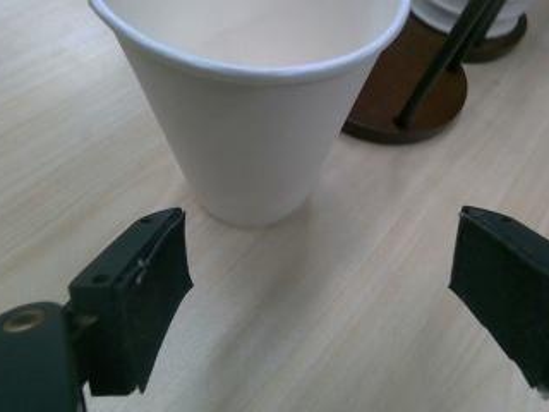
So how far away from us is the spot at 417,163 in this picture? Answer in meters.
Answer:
~0.211m
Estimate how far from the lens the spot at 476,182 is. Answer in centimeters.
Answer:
~20.8cm
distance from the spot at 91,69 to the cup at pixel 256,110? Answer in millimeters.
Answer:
~172mm
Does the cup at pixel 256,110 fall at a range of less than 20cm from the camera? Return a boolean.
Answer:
True
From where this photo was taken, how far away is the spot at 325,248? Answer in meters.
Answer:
~0.182m
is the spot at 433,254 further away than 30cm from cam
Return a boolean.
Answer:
False
